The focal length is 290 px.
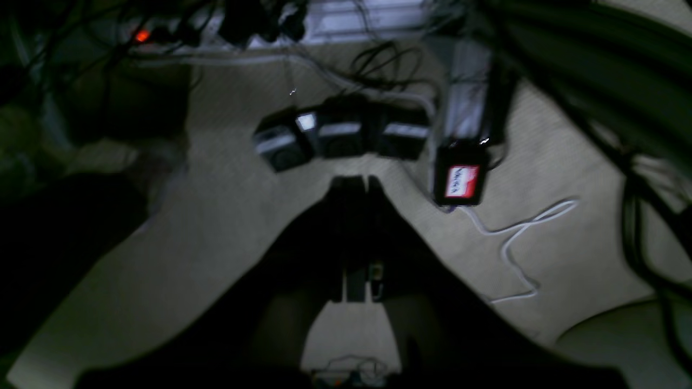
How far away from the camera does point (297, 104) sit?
598 mm

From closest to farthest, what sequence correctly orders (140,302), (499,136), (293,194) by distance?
(499,136) < (293,194) < (140,302)

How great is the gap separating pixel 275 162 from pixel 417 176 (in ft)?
1.076

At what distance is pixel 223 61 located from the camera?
550 mm

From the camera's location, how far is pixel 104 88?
60.6 cm

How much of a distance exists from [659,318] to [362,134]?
3.615 ft

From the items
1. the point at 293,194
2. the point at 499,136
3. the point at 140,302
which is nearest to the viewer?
the point at 499,136

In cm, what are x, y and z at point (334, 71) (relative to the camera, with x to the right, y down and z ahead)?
(-3.3, -23.6, 54.7)

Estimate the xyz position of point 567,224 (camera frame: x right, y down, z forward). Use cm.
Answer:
(55.5, 6.9, 75.1)

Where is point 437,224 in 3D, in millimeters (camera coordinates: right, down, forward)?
(229, 72, 787)

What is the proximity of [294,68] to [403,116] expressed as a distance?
0.735 feet

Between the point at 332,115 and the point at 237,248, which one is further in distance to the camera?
the point at 237,248

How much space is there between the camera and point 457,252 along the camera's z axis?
0.844 m

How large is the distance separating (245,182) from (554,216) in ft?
2.575

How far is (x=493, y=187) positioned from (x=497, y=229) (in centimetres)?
14.6

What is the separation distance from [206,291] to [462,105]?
3.209 feet

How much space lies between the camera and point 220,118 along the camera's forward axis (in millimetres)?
633

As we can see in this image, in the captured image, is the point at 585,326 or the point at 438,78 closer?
the point at 438,78

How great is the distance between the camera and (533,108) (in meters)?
0.582

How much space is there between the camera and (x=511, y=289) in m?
0.927

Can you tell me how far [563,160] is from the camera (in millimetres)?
644

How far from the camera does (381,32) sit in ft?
1.479

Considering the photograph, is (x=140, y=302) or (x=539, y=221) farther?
(x=140, y=302)
